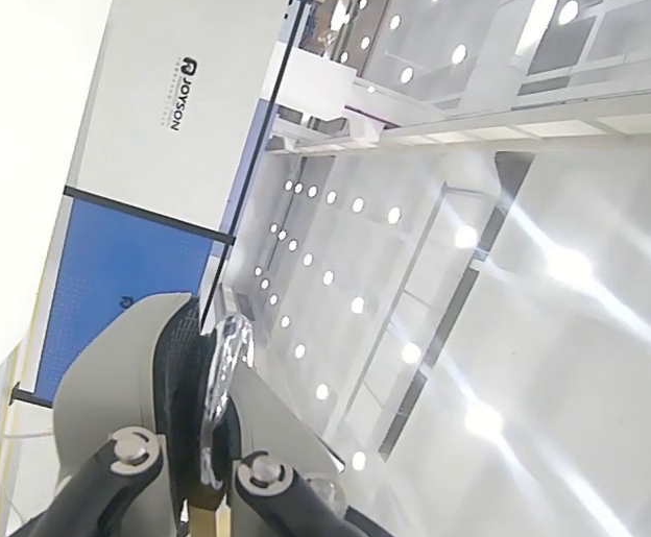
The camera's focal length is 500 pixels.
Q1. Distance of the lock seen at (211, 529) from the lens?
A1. approx. 0.11 meters

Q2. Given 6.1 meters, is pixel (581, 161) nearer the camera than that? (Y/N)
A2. Y

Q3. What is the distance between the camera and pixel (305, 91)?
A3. approx. 5.38 meters

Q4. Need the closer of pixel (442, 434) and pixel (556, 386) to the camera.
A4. pixel (556, 386)

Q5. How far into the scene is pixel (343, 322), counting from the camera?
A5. approx. 6.35 meters

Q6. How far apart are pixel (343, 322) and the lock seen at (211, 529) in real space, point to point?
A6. approx. 6.27 meters

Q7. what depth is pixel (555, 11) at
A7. approx. 4.84 meters

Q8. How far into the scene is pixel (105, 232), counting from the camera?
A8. approx. 2.82 meters

